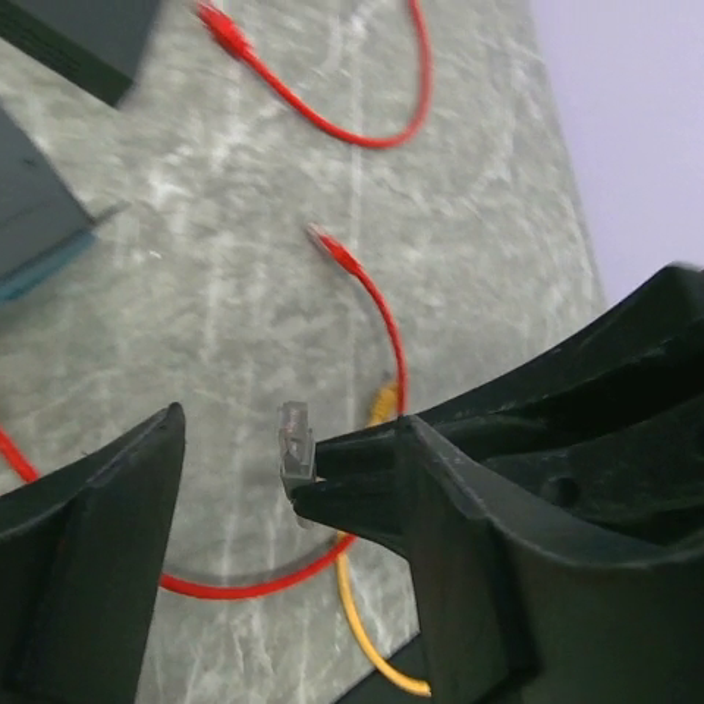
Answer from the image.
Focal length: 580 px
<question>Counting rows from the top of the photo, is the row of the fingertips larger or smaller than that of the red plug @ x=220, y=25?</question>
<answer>larger</answer>
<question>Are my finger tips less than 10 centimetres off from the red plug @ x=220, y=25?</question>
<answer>no</answer>
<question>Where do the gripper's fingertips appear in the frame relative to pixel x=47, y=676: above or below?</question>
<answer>above</answer>
